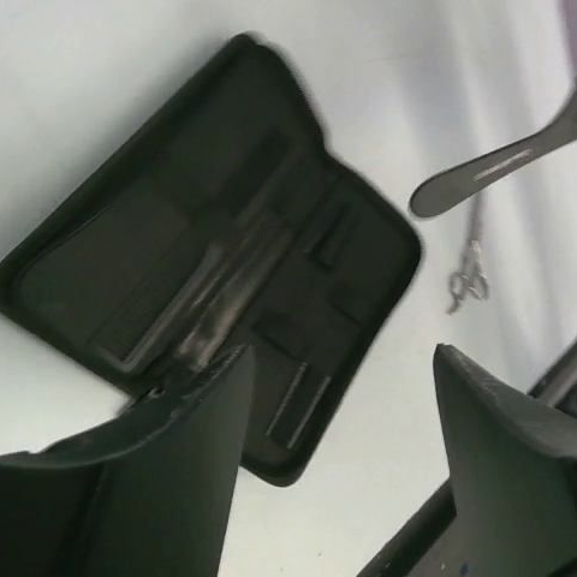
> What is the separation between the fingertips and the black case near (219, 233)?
Around 17.4 centimetres to the black case near (219, 233).
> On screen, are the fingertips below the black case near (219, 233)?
Yes.
